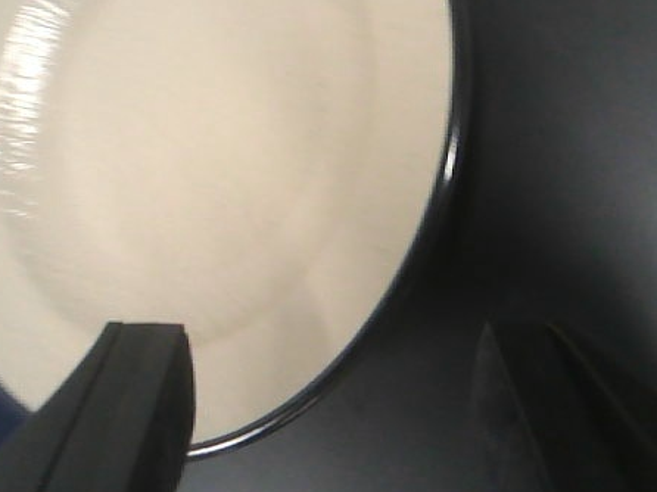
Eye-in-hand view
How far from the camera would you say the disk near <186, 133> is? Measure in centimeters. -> About 25.7 cm from the camera.
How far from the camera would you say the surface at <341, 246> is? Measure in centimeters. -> About 20.5 cm from the camera.
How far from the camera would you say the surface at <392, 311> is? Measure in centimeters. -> About 19.4 cm from the camera.
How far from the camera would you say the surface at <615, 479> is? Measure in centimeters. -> About 8.0 cm from the camera.
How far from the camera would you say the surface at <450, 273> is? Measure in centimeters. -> About 21.6 cm from the camera.
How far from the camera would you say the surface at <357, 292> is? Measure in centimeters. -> About 19.8 cm from the camera.
